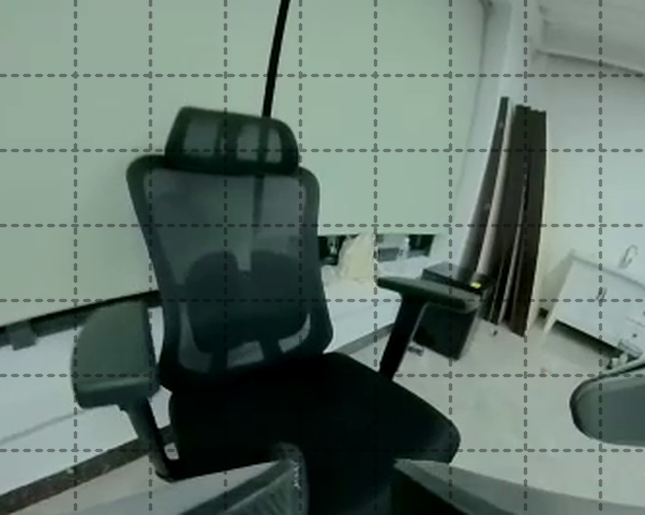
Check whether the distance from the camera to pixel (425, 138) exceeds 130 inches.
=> no
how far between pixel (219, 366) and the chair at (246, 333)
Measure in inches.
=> 4.3 inches
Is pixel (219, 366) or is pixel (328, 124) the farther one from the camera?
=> pixel (328, 124)
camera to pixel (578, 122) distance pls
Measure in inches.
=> 90.4 inches
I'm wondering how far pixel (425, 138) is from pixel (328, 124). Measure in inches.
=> 33.3 inches
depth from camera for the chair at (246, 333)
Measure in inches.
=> 28.7 inches
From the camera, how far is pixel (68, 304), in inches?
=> 27.9 inches
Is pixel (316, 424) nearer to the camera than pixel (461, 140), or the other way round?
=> pixel (316, 424)
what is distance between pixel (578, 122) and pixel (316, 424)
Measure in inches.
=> 139.4 inches
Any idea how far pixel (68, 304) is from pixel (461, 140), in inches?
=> 100.8 inches
